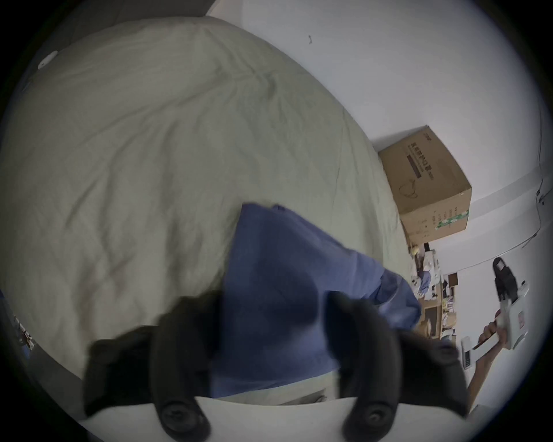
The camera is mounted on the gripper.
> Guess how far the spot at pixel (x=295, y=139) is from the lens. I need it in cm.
24.0 centimeters
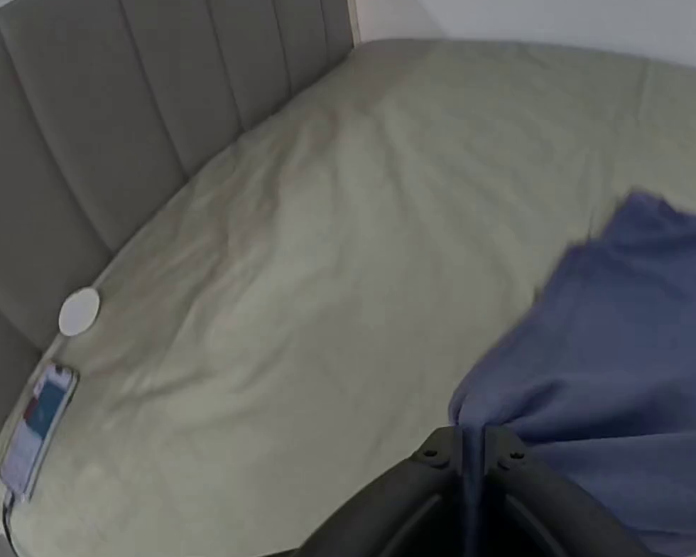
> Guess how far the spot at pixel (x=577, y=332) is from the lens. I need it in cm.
26.8 centimeters
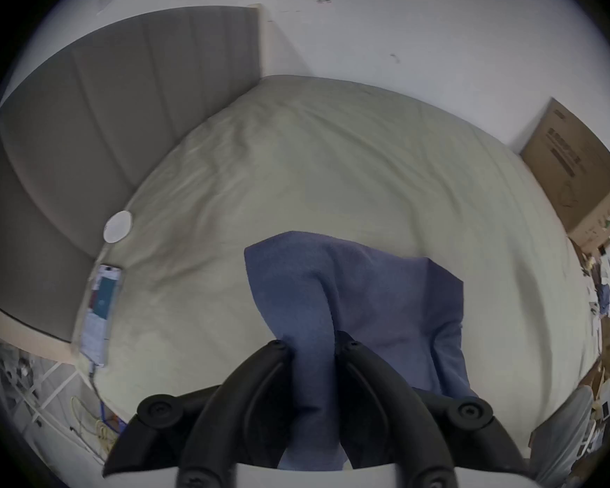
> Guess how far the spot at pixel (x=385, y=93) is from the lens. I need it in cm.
64.3 centimeters
